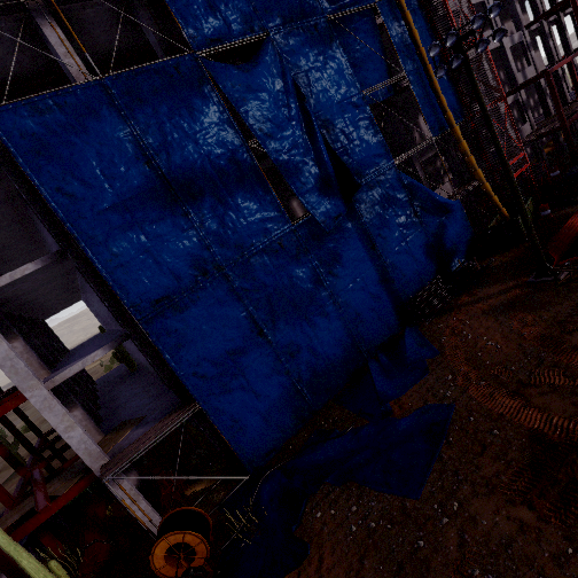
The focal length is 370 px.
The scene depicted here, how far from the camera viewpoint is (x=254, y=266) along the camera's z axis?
16.4 metres

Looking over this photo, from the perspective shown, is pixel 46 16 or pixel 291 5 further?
pixel 291 5

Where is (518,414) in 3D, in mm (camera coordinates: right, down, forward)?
(7101, 3879, 10611)

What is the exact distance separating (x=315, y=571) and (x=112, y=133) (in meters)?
16.0

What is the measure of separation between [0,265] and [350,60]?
27.2m

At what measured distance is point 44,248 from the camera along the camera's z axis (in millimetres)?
29922

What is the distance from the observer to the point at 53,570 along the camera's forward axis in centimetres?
1208

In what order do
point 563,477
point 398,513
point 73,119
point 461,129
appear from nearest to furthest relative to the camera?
point 563,477
point 398,513
point 73,119
point 461,129

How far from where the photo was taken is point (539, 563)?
6986 mm

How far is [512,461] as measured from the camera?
9.46m

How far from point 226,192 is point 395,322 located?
11.1 m

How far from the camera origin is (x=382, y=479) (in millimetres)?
11235

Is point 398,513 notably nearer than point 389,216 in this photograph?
Yes

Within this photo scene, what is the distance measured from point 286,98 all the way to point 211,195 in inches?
242

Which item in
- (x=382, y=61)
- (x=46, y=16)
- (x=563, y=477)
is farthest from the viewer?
(x=382, y=61)

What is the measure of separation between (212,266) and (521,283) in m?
14.8

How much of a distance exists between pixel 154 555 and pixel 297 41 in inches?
869

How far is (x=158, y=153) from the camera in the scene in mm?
15007

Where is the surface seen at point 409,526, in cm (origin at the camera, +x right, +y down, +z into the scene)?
(328, 644, 931)

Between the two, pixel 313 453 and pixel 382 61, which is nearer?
pixel 313 453

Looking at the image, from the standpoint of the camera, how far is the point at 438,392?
13.6 m

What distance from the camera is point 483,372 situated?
13250 millimetres

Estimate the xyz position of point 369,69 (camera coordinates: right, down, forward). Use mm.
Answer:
(4670, -12394, 21398)
